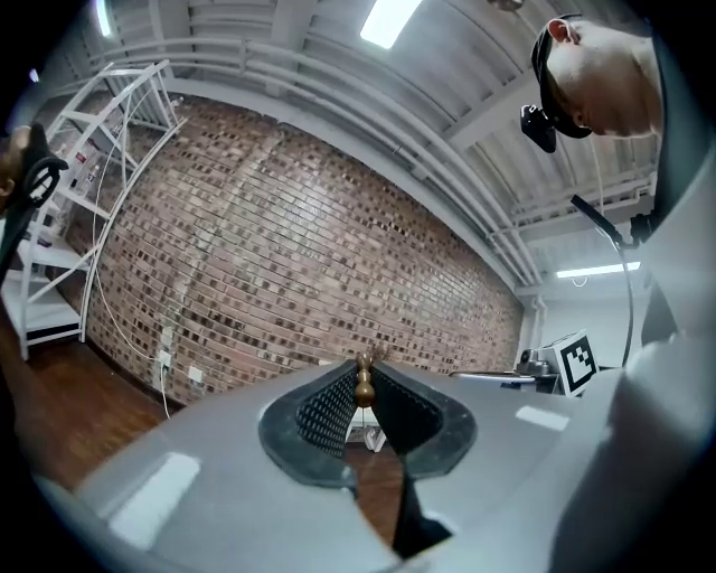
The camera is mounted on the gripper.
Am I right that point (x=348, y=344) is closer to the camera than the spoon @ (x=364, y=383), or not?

nope

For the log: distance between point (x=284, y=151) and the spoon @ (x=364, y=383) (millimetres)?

approx. 1544 mm

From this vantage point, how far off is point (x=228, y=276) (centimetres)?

approx. 88 cm

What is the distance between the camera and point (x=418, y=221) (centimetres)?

approx. 153 cm

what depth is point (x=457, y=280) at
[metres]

approx. 1.71 m

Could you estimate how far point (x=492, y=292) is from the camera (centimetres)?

approx. 206 cm

